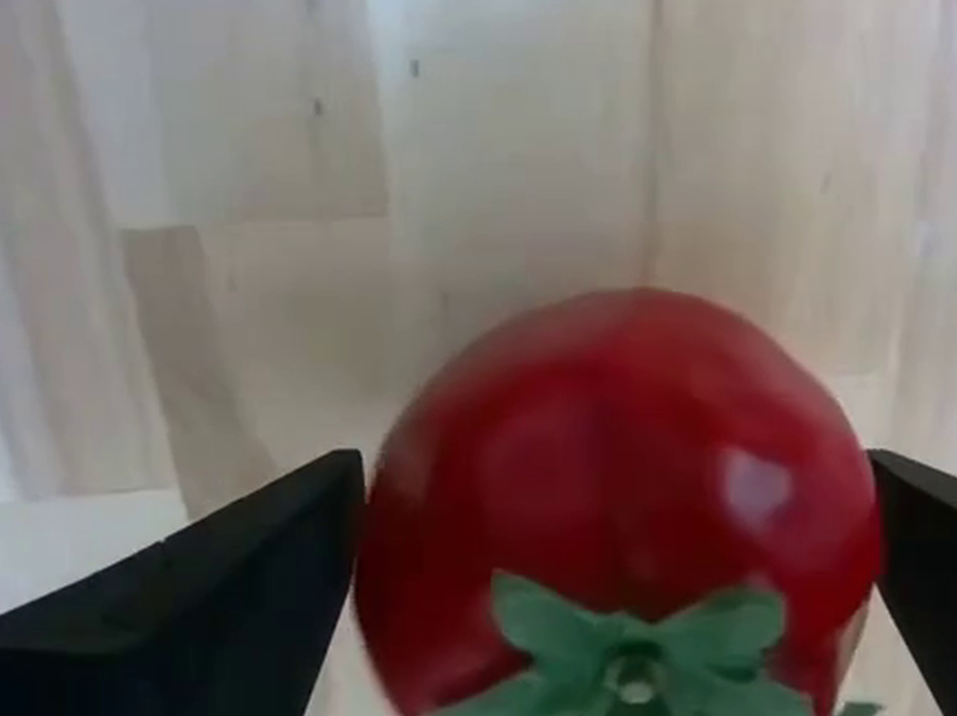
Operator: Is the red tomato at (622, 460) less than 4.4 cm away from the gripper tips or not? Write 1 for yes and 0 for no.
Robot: 1
